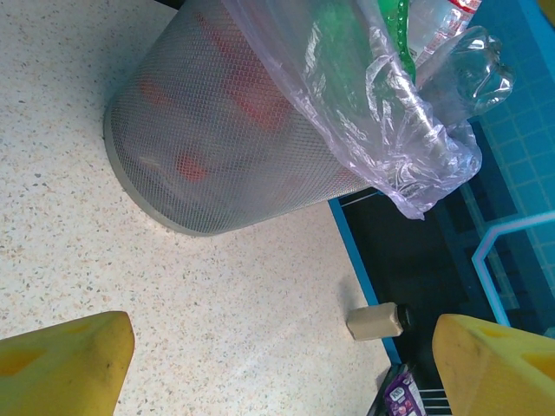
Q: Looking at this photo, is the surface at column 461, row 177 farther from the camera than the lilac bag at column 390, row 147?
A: yes
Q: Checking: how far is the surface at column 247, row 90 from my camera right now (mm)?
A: around 228 mm
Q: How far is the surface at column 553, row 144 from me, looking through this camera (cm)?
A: around 53.1 cm
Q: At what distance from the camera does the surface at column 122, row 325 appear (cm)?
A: around 8.9 cm
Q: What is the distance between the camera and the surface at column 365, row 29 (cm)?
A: around 16.7 cm
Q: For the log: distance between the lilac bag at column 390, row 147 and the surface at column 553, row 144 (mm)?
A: around 503 mm
